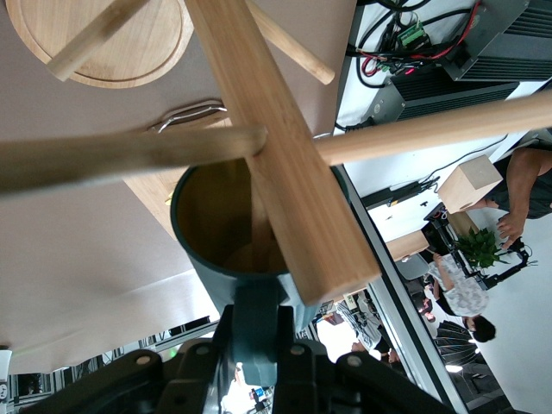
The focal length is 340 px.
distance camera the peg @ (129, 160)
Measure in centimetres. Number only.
7.8

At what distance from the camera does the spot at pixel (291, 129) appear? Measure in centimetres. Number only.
10.6

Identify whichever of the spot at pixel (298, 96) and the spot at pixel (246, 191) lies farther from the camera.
spot at pixel (298, 96)

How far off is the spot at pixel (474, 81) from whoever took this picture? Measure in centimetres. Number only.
50.1

